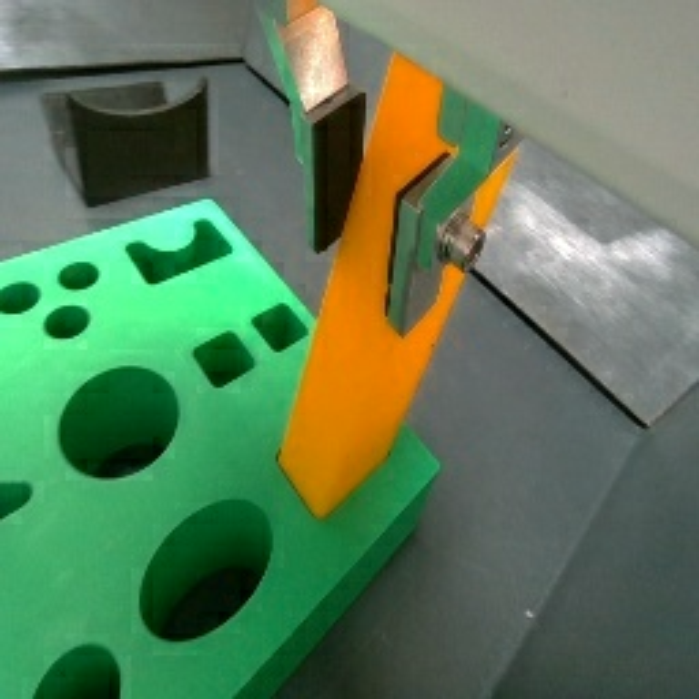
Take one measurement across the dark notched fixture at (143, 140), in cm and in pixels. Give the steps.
Physical span ≈ 14.0 cm
Endpoints: (62, 151), (205, 132)
Apparent span = √((205 − 62)² + (151 − 132)²) = 144 px
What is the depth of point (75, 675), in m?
0.155
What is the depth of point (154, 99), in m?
0.463
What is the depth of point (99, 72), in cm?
54.0
